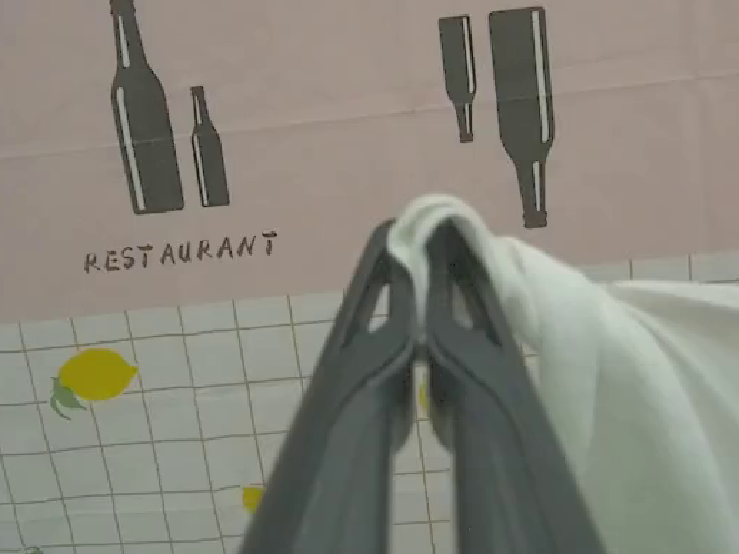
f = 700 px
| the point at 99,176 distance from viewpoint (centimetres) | 60.1 |
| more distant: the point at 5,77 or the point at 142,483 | point at 142,483 |
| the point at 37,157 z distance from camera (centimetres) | 60.0 |
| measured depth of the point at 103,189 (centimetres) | 60.4 |
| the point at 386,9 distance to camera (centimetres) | 54.3 |
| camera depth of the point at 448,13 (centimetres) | 54.1 |
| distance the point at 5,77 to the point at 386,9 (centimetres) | 32.8 |
